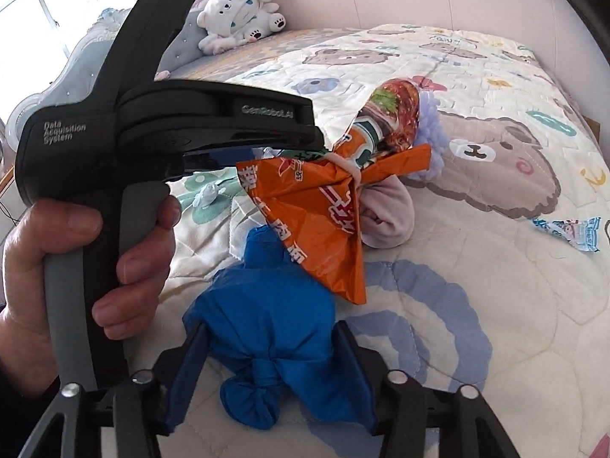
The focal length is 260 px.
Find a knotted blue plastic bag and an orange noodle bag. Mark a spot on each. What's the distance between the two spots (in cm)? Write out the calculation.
Knotted blue plastic bag: at (268, 316), depth ≈ 10.4 cm
Orange noodle bag: at (308, 202), depth ≈ 11.5 cm
Difference in the image plane ≈ 5.2 cm
Depth difference = 11.5 - 10.4 = 1.1 cm
Total distance = √(difference in the image plane² + depth difference²) = √(5.2² + 1.1²) = 5.3 cm
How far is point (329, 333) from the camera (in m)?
0.106
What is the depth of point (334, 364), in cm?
9.8
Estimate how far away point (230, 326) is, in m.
0.106
